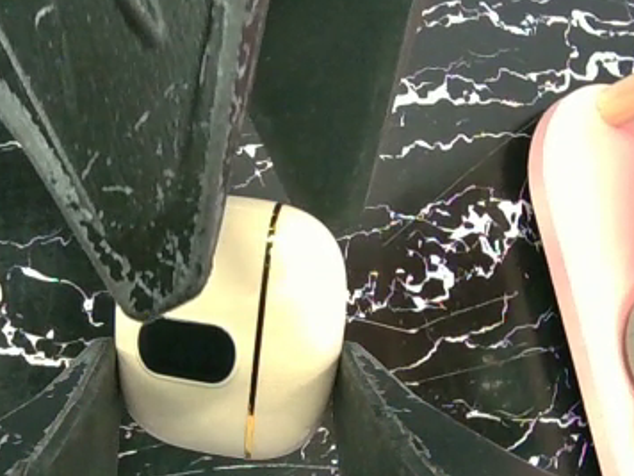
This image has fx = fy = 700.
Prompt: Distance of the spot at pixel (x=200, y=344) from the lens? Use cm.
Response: 12.7 cm.

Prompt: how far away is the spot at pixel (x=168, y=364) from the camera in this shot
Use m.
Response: 0.129 m.

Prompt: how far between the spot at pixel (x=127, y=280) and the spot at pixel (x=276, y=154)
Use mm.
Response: 78 mm.

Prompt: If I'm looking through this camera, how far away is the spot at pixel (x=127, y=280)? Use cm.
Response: 8.9 cm.

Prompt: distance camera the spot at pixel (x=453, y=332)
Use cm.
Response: 47.2 cm.

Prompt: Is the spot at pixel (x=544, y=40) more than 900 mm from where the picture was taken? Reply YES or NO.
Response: NO.

